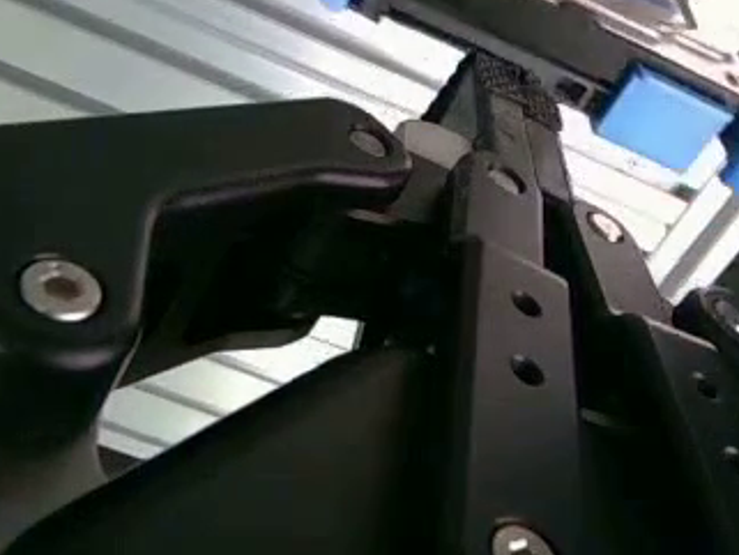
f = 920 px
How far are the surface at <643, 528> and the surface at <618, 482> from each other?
roughly 0.6cm
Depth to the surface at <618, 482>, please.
roughly 9.0cm
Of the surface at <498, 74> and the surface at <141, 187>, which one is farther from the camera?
the surface at <498, 74>
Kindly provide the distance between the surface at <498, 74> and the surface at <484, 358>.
roughly 9.5cm
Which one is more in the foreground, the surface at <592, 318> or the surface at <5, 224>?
the surface at <5, 224>
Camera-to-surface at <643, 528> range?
roughly 8.6cm
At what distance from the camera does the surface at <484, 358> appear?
roughly 8.5cm
